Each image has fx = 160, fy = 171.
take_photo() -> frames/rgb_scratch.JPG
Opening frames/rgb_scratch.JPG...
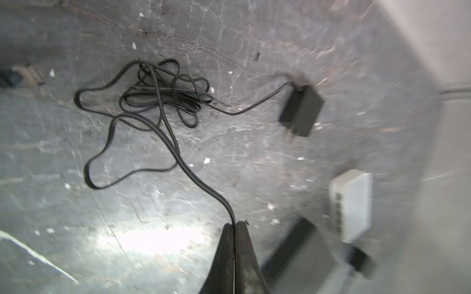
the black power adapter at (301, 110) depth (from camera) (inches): 7.5
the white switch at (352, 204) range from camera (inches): 10.6
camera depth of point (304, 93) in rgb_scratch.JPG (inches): 7.5
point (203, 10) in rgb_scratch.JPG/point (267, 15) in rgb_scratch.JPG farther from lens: point (267, 15) in rgb_scratch.JPG
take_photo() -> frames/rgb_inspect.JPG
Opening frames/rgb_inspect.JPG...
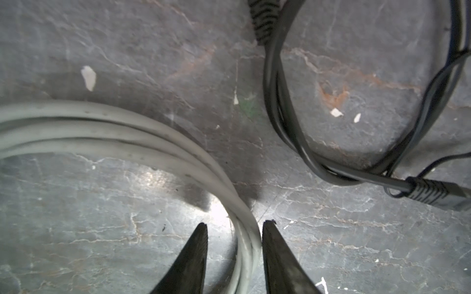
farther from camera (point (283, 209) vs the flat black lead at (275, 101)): point (283, 209)
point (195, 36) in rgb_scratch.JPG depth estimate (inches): 6.1
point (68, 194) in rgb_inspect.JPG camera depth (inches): 3.7
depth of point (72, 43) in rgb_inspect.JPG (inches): 2.9
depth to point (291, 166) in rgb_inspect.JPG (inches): 4.0
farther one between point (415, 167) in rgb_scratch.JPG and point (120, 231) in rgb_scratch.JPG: point (415, 167) in rgb_scratch.JPG
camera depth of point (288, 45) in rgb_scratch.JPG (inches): 8.0
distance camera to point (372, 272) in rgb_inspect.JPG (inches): 5.4
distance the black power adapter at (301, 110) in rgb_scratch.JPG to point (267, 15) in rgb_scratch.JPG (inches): 4.2
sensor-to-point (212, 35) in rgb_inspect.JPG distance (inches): 3.1
